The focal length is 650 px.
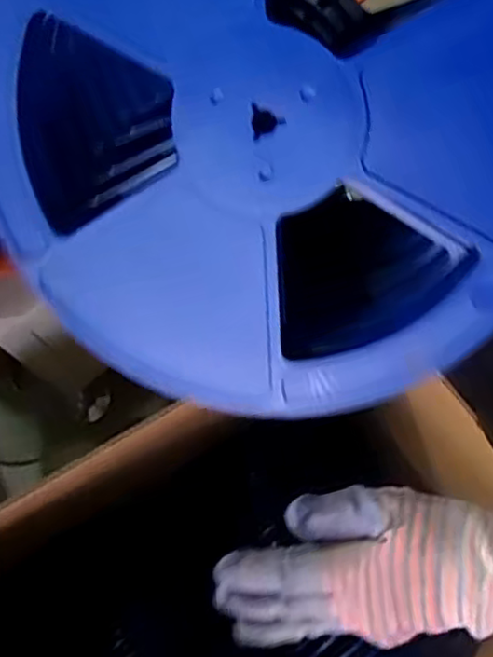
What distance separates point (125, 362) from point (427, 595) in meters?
0.203

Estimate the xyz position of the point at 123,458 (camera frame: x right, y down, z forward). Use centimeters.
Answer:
(-11.8, 12.1, 70.8)

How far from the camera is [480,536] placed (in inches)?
14.29

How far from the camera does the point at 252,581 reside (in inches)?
15.71

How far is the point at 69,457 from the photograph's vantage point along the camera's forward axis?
1.300 meters

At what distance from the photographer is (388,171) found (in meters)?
0.325

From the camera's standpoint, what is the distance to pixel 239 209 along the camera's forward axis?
346mm

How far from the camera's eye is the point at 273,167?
0.331 m

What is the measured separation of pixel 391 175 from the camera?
0.326m

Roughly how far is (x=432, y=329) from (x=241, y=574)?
17.5cm

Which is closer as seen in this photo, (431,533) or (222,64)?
(222,64)

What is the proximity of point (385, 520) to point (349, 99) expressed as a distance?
22.7cm

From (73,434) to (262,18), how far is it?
3.690ft

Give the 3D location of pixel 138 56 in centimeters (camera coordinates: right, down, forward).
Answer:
(-5.7, -14.5, 33.0)

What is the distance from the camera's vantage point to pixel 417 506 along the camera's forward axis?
0.377 metres

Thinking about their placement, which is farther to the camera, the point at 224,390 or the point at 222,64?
the point at 224,390

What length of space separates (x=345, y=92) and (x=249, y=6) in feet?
0.222

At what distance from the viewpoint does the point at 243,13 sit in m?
0.311

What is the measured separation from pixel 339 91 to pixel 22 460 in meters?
1.123

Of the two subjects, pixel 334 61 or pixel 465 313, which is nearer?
pixel 334 61

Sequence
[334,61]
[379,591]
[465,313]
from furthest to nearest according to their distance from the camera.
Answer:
[379,591] > [465,313] > [334,61]

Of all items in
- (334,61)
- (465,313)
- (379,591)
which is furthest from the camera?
(379,591)

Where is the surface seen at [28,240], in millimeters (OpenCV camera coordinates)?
(-120, -52, 374)
